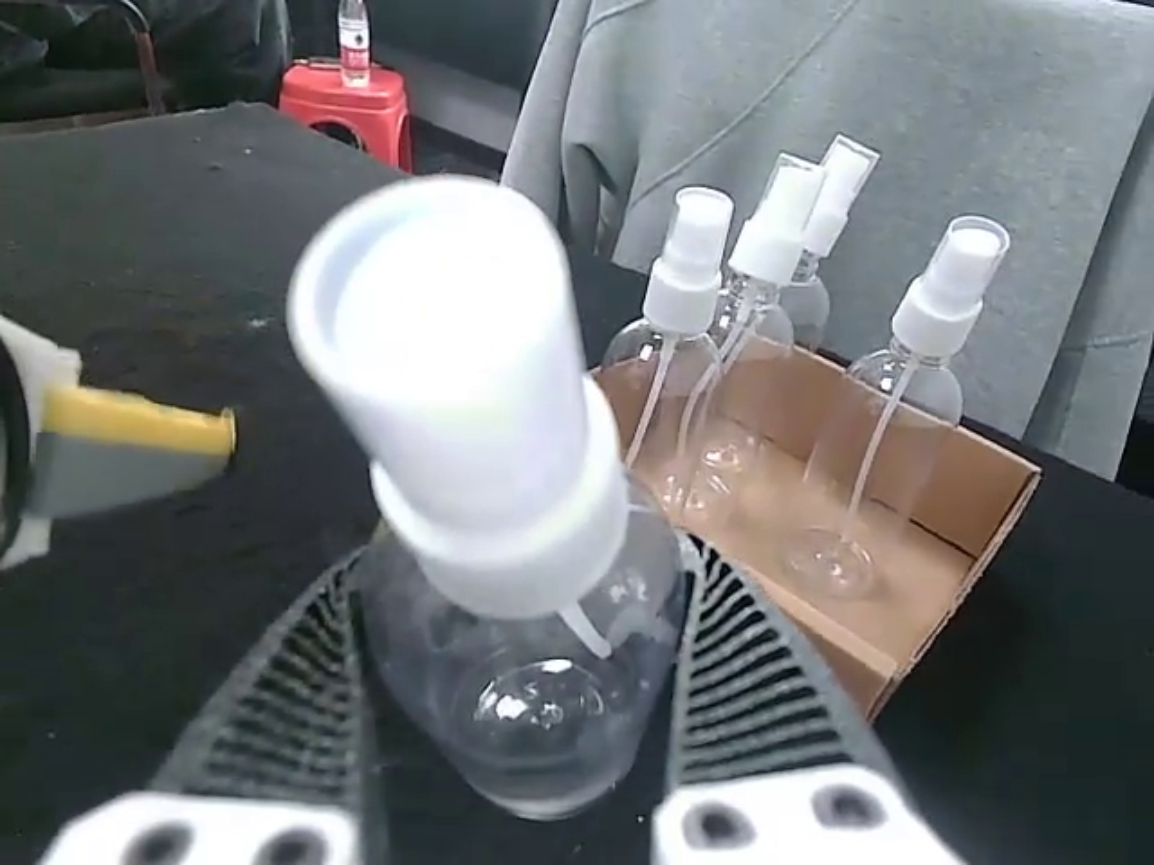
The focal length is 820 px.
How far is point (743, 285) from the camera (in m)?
0.291
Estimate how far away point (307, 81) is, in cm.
176.4
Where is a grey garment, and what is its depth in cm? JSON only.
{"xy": [1003, 109], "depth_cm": 55.2}
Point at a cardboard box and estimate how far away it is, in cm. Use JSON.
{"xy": [967, 505], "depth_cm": 32.9}
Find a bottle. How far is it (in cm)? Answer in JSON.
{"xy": [920, 404], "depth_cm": 28.5}
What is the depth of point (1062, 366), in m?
0.575
